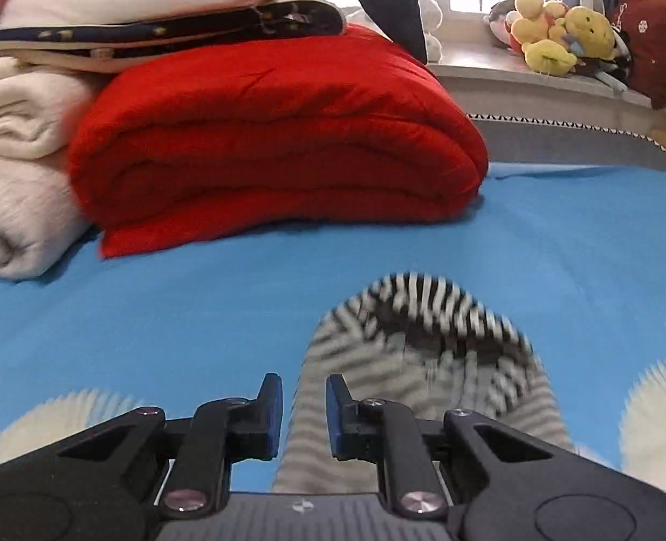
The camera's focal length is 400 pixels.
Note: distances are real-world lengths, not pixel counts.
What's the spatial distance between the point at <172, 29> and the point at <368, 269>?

My estimate is 41.0 centimetres.

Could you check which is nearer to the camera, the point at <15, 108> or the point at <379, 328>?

The point at <379, 328> is nearer.

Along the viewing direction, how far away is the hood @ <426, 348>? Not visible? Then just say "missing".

About 31.7 centimetres from the camera.

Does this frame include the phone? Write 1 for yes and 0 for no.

0

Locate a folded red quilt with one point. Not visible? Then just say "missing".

<275, 143>

